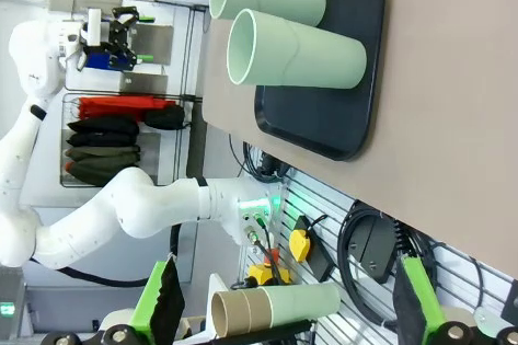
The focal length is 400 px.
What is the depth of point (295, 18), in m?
0.558
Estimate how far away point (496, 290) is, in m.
0.447
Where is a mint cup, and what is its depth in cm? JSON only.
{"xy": [272, 50], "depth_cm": 41.4}
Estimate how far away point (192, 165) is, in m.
4.468
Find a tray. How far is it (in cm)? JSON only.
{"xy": [325, 122], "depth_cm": 56.6}
